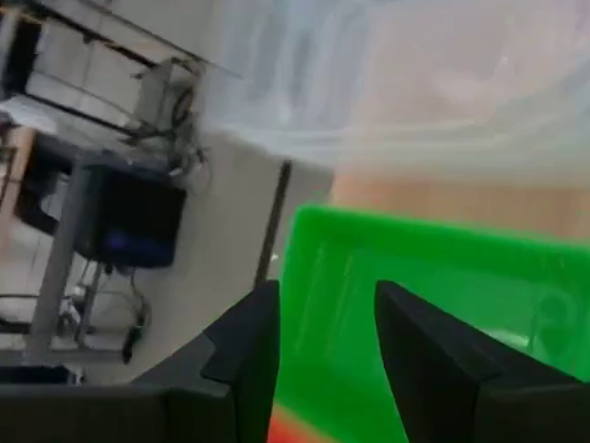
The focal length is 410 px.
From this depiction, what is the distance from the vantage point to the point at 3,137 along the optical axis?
1.85m

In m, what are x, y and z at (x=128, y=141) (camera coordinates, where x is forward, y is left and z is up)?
(2.491, 1.016, 0.488)

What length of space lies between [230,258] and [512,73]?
170.9cm

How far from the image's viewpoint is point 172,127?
2.38 m

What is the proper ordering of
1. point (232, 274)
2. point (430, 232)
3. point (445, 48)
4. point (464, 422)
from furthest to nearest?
1. point (232, 274)
2. point (445, 48)
3. point (430, 232)
4. point (464, 422)

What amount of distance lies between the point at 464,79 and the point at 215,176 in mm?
1923

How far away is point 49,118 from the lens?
90.36 inches

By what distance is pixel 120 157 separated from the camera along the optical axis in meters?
2.12

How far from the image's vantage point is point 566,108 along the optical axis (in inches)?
8.05

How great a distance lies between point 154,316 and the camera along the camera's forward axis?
2.21 meters

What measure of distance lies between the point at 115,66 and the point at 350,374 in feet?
9.37

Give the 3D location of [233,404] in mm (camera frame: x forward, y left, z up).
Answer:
(55, 8, -25)

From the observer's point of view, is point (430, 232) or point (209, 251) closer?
point (430, 232)

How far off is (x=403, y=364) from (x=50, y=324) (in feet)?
7.85

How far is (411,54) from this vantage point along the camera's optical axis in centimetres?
27.8

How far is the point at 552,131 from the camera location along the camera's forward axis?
0.21m

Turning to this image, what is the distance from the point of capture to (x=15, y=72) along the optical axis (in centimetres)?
217.8

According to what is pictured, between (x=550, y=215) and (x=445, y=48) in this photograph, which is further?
(x=445, y=48)

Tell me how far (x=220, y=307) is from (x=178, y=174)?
2.894 feet

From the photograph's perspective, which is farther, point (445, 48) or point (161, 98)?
point (161, 98)

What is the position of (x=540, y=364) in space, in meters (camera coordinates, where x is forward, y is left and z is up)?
(0.061, -0.037, -0.022)

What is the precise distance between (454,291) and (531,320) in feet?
0.12

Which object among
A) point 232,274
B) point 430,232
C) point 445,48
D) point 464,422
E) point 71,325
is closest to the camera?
point 464,422
